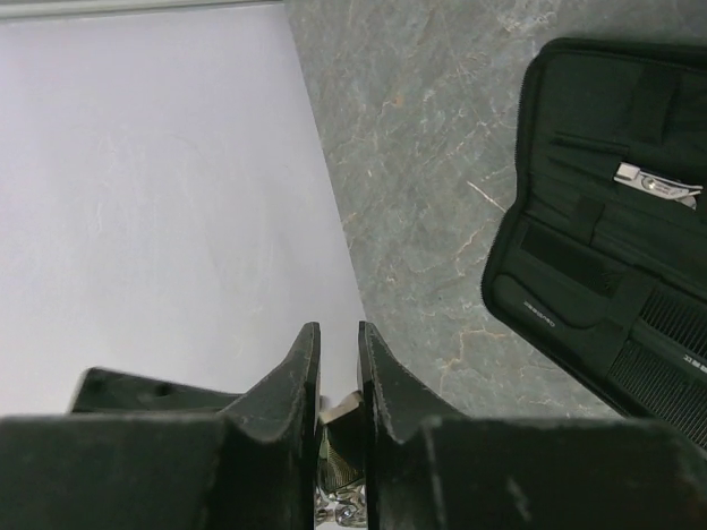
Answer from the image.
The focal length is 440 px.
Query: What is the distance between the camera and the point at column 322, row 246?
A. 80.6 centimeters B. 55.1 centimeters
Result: A.
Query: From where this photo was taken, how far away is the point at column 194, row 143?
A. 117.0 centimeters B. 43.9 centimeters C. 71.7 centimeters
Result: C.
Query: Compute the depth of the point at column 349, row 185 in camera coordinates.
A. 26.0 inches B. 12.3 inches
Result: A.
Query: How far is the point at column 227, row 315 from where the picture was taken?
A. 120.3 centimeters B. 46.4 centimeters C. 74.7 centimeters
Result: C.
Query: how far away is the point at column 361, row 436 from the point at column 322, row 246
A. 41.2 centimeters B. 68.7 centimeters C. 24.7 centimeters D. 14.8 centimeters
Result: B.
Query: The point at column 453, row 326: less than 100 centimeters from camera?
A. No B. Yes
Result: B.
